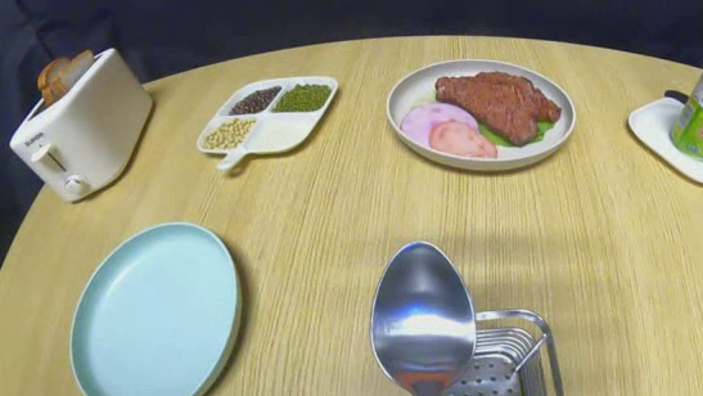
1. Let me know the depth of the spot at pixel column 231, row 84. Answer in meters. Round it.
It's about 0.65 m away.
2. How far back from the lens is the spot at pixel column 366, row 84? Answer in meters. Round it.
Estimated at 0.55 m.
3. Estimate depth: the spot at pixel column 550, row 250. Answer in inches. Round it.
The camera is 13 in from the spot at pixel column 550, row 250.
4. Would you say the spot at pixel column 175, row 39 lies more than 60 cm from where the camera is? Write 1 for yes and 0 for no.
1
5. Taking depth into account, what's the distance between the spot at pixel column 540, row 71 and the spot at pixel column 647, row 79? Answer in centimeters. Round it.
Just about 16 cm.
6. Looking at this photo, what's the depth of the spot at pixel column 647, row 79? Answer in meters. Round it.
Depth: 0.48 m.
